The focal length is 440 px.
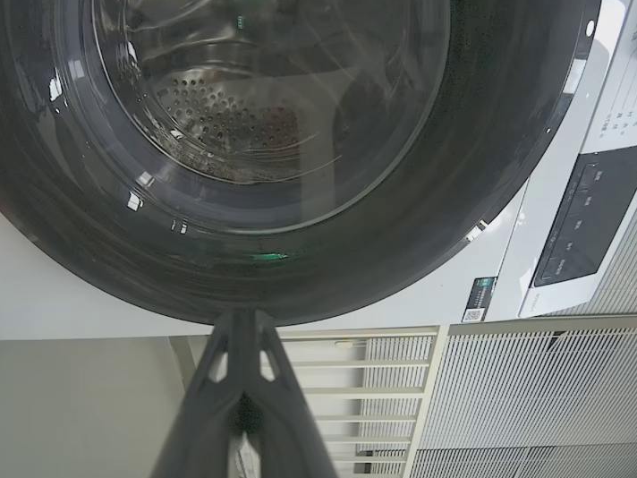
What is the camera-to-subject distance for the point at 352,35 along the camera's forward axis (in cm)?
39.2

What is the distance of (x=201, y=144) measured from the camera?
0.428 m

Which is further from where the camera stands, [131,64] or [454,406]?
[454,406]

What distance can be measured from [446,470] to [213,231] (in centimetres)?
235.0

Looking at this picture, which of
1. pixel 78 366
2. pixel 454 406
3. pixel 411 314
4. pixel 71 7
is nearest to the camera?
pixel 71 7

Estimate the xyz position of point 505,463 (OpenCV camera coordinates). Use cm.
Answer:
(96.0, 115.7, 227.8)

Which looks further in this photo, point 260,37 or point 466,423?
point 466,423

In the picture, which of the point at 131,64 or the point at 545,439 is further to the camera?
the point at 545,439

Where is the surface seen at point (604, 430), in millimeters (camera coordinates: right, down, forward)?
(1361, 918, 2185)

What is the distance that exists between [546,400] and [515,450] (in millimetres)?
376

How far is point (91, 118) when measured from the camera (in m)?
0.382

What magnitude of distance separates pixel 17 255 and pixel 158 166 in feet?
0.631

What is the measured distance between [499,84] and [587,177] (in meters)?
0.180

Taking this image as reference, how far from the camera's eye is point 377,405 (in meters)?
1.943

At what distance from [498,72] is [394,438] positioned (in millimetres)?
2010

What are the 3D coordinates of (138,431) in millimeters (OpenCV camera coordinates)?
(-554, 601, 1234)

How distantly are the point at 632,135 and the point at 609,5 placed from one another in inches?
5.24

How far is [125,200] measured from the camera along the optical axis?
0.397 m

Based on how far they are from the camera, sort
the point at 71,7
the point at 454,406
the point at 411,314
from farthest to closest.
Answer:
1. the point at 454,406
2. the point at 411,314
3. the point at 71,7

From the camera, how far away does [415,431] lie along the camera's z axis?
1.937m

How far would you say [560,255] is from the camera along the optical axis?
20.41 inches

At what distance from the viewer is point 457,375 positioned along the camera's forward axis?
192.5 centimetres

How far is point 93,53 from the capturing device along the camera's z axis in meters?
0.372
